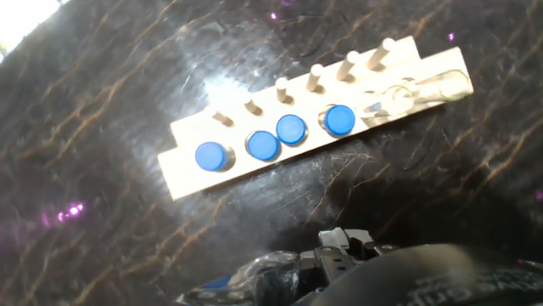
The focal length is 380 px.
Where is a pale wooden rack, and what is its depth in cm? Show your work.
Pixel: (187, 173)
Endpoints: (158, 162), (462, 55)
Size in the image = √((462 − 158)² + (162 − 55)²) = 322 px
Real size ≈ 23.8 cm
Depth = focal length × real size / size in the image = 380 × 23.8 / 322 = 28.1 cm
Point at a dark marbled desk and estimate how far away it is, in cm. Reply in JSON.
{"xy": [101, 93], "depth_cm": 36.5}
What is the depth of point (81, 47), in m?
0.365
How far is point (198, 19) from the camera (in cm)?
36.5
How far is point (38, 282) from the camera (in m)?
0.368
